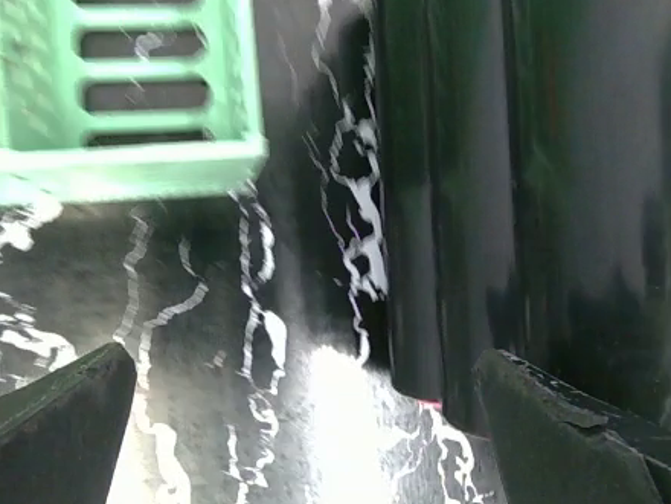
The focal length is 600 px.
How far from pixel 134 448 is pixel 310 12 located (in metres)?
0.225

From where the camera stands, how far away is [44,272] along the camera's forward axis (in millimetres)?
264

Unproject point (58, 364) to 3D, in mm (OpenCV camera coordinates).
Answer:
(-126, 51, 264)

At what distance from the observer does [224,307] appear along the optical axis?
0.924 ft

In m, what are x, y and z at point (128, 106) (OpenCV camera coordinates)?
(-0.095, -0.067, 0.274)

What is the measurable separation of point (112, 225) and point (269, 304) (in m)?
0.082

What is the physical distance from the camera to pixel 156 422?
0.273 meters

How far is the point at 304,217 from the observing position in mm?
292

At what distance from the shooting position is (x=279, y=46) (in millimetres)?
292

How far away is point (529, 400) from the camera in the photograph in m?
0.116

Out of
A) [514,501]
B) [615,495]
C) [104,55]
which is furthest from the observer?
[104,55]

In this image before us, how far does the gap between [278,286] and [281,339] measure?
2.6 centimetres

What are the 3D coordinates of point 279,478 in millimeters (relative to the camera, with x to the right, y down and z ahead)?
(-27, 111, 284)

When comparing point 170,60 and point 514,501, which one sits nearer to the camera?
point 514,501

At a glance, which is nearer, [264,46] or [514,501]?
[514,501]

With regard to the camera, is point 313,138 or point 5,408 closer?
point 5,408

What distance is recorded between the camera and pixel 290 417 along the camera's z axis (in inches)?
11.28

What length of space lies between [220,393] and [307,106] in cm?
14.5

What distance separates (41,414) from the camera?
3.78 inches

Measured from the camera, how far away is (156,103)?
0.277m

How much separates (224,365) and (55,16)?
176 millimetres

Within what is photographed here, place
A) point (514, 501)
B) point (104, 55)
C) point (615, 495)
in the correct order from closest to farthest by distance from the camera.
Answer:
point (615, 495) → point (514, 501) → point (104, 55)

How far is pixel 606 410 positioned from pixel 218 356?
0.678 ft
